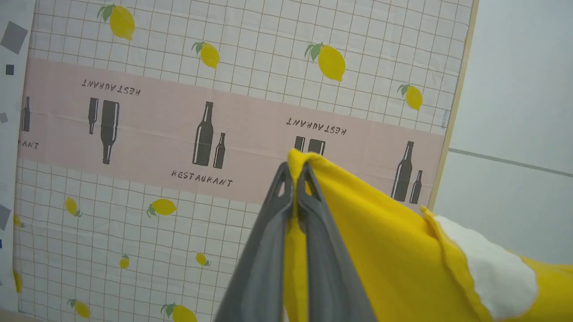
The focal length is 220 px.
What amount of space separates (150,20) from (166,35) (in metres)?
0.057

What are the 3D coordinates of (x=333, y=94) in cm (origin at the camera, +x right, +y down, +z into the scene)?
(13.5, -16.6, 62.0)

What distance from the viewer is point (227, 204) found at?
2.074ft

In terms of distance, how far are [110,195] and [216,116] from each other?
38.7 cm

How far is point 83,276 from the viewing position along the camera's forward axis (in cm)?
64.0

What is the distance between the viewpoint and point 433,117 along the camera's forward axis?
2.106 ft

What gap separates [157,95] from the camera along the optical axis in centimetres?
59.4

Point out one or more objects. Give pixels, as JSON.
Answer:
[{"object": "garment", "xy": [385, 233]}]

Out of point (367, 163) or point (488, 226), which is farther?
point (488, 226)

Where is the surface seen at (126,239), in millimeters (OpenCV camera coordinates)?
(-474, 260, 631)

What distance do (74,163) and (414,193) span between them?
100.4 cm

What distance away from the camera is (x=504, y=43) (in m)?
0.773

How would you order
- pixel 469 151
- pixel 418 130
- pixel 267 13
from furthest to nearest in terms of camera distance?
pixel 469 151, pixel 418 130, pixel 267 13

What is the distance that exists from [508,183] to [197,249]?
1.187 m

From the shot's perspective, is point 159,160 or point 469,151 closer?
point 159,160

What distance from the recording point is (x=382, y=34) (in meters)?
0.610

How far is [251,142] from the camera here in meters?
0.620

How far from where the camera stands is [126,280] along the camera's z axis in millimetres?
645
